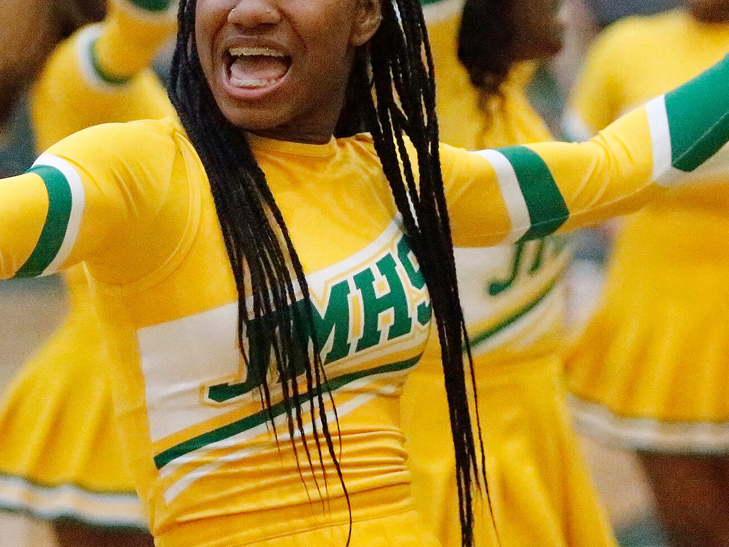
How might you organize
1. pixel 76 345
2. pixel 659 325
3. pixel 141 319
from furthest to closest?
pixel 659 325 → pixel 76 345 → pixel 141 319

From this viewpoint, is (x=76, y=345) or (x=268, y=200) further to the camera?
(x=76, y=345)

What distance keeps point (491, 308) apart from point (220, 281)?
2.02 m

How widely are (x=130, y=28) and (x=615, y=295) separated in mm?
1959

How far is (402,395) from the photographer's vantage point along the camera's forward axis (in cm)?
553

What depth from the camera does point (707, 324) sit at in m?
7.59

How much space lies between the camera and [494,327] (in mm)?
5883

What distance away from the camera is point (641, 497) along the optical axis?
1223cm

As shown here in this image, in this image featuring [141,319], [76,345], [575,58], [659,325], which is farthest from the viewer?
[575,58]

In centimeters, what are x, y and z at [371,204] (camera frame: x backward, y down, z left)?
(-415, -7, -1)

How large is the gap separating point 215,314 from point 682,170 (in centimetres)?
84

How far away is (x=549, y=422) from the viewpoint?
596 cm

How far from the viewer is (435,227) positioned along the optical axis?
4.16 meters

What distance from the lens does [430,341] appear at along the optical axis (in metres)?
5.66

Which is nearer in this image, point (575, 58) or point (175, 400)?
point (175, 400)

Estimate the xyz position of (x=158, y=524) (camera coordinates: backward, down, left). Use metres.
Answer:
(-4.08, 0.26, 0.21)

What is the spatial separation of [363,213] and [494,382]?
5.94ft

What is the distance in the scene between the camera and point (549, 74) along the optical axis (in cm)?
866

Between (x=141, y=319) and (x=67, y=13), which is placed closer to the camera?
(x=141, y=319)

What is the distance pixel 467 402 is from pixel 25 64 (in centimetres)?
219

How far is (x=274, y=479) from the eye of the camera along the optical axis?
3979 mm

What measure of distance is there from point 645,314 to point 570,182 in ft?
10.6

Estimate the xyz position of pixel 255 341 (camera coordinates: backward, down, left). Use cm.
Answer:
(-386, 7, 11)
